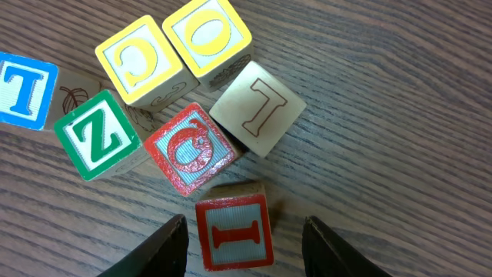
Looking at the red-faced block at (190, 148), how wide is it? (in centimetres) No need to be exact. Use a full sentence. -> A grasp on the red-faced block at (190, 148) requires a jaw opening of about 3 cm.
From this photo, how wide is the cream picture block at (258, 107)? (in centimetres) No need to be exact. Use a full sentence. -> The cream picture block at (258, 107) has a width of 3 cm.
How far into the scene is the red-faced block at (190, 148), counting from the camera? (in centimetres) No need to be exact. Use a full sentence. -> In this image, the depth of the red-faced block at (190, 148) is roughly 10 cm.
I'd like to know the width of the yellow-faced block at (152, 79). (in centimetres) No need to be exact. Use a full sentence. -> The real-world width of the yellow-faced block at (152, 79) is close to 3 cm.
